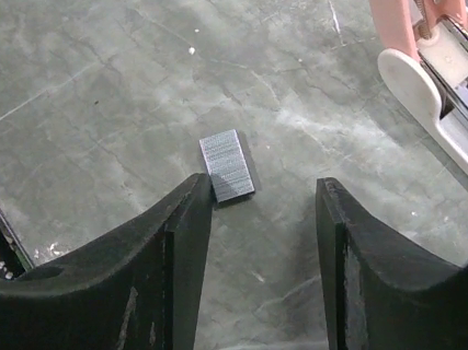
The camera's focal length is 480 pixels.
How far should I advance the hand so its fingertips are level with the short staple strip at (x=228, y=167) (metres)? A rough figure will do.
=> Looks like 0.01 metres.
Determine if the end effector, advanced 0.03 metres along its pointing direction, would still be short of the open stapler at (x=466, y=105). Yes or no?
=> No
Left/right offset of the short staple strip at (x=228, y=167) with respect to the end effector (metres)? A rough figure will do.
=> That's 0.01 metres left.
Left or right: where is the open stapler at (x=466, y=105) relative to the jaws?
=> I'd say right.
